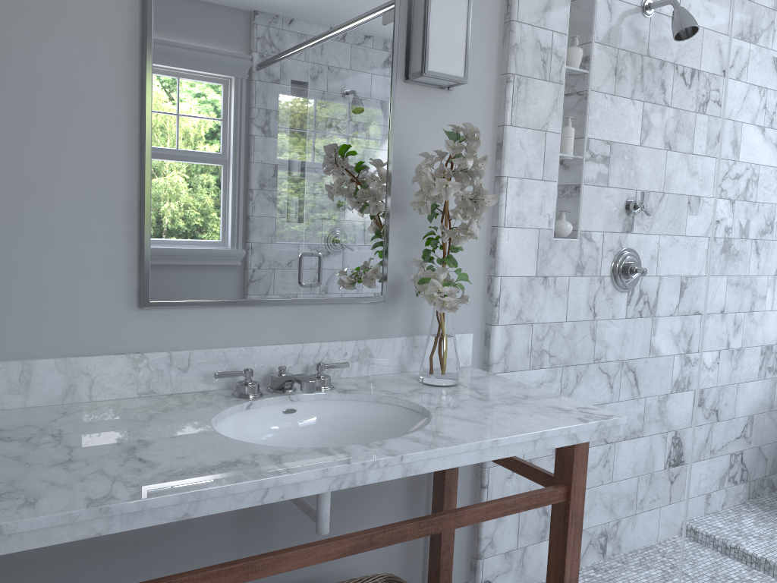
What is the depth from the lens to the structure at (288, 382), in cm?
177.5
